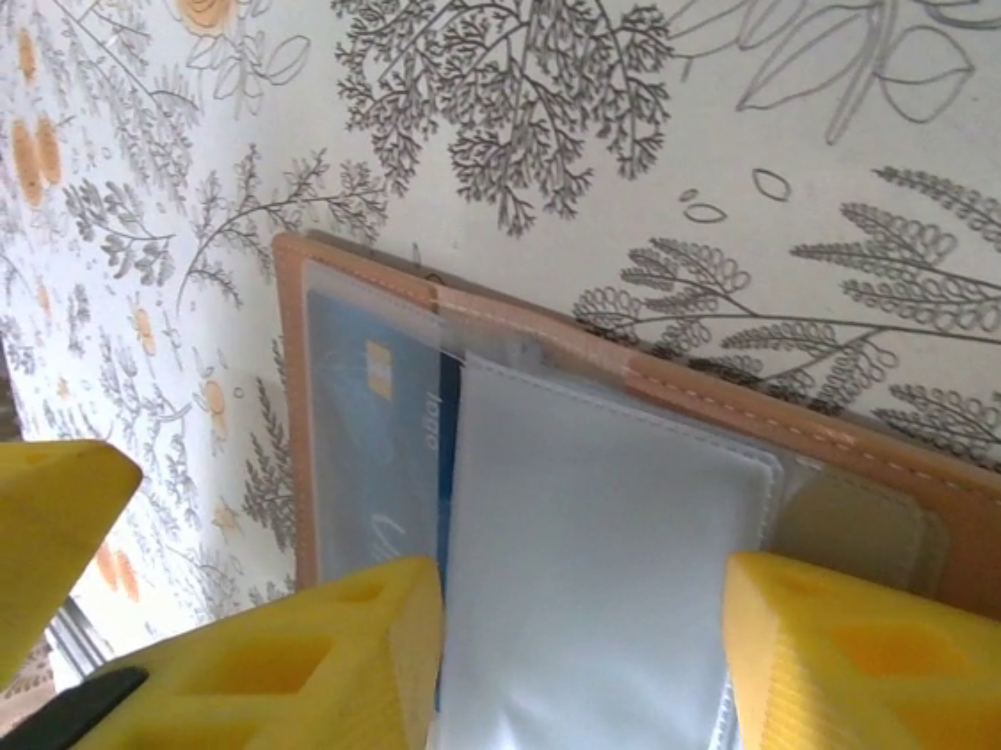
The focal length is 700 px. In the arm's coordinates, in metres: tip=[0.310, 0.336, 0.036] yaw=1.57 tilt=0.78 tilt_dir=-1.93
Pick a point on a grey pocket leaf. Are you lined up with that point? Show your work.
Grey pocket leaf: at (603, 557)
Spot straight below the gripper: (657, 539)
Gap right in the image ≈ -0.011 m
Gap up in the image ≈ -0.006 m
Image right, in the arm's axes = (cos(yaw), sin(yaw)) = (cos(1.57), sin(1.57)) = (0.001, 1.000)
Image up, in the arm's axes = (-sin(yaw), cos(yaw)) = (-1.000, 0.001)
Move = gap right × image right + gap up × image up = -0.011 × (0.001, 1.000) + (-0.006) × (-1.000, 0.001) = (0.006, -0.011) m
Goal = tip + move = (0.310, 0.336) + (0.006, -0.011) = (0.316, 0.325) m
Length of the move = √(0.006² + (-0.011)²) = 0.013 m
Lined up (within 0.02 m)? 0.013 < 0.02, so yes
